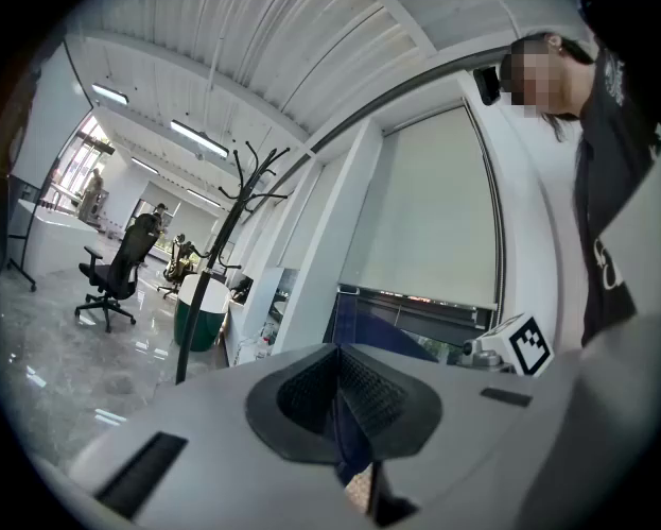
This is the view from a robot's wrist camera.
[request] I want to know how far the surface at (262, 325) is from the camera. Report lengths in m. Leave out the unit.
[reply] 1.541
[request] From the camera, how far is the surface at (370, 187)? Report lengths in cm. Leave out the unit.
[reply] 108.3
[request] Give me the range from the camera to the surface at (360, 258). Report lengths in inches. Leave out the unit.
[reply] 35.5
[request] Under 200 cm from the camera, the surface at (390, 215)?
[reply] Yes
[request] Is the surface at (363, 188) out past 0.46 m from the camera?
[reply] Yes
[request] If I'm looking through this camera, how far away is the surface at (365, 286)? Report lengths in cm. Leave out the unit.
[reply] 80.2
